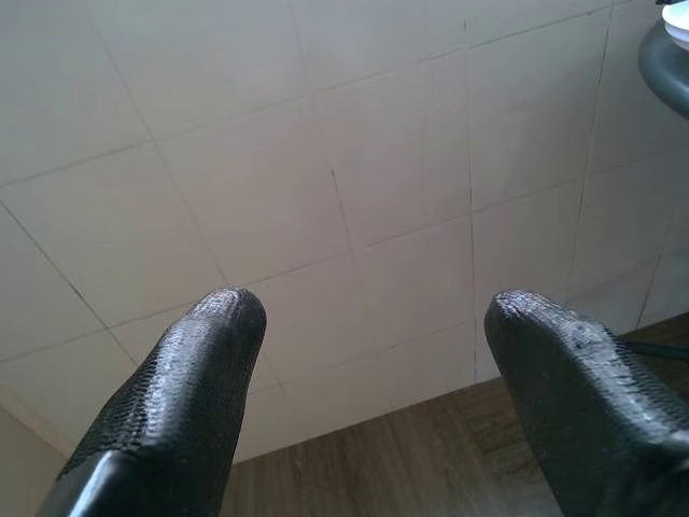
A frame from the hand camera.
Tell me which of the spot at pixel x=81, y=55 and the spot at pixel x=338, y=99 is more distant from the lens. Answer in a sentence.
For the spot at pixel x=81, y=55 versus the spot at pixel x=338, y=99, the deeper object is the spot at pixel x=338, y=99.

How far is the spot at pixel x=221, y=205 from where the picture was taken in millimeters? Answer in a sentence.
The camera is separated from the spot at pixel x=221, y=205 by 573mm.

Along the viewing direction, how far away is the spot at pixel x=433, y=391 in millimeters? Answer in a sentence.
Seen from the camera, the spot at pixel x=433, y=391 lies at a depth of 941mm.

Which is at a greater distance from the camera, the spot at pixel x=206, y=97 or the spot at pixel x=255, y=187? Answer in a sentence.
Of the two, the spot at pixel x=206, y=97 and the spot at pixel x=255, y=187, the farther is the spot at pixel x=255, y=187.

